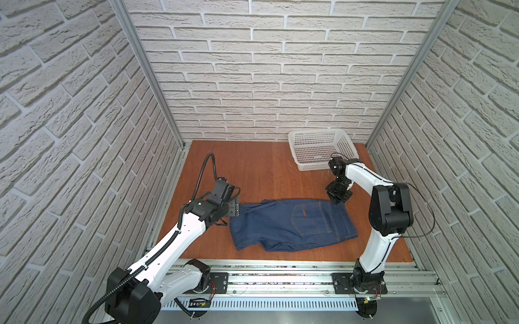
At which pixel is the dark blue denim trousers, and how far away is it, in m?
(271, 226), 0.877 m
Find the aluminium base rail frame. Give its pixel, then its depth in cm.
(255, 284), 76.5 cm
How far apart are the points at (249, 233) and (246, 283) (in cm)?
18.6
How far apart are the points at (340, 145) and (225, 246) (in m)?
0.867
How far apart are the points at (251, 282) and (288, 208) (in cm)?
33.7
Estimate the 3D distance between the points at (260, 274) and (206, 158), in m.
0.509
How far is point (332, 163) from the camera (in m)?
0.853
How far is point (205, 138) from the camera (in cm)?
125.3
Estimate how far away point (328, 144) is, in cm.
124.5
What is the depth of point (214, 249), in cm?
84.5
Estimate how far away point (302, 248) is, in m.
0.831
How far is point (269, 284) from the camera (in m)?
0.767
